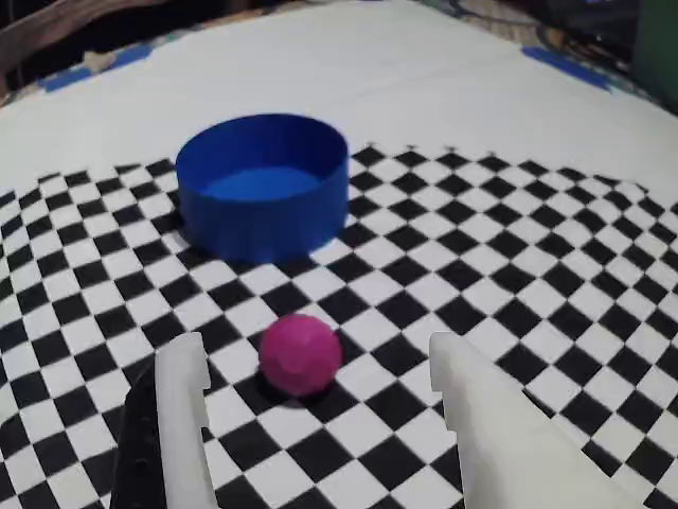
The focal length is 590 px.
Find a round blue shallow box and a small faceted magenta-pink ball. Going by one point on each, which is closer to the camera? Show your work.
Round blue shallow box: at (264, 187), depth ≈ 36.0 cm
Small faceted magenta-pink ball: at (300, 355), depth ≈ 22.0 cm
Comparison: 22.0 < 36.0
Closer: small faceted magenta-pink ball
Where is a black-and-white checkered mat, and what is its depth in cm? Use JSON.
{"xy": [550, 266], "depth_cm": 31.0}
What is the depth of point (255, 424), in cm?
22.4
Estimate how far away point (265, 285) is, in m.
0.29
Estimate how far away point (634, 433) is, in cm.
22.5
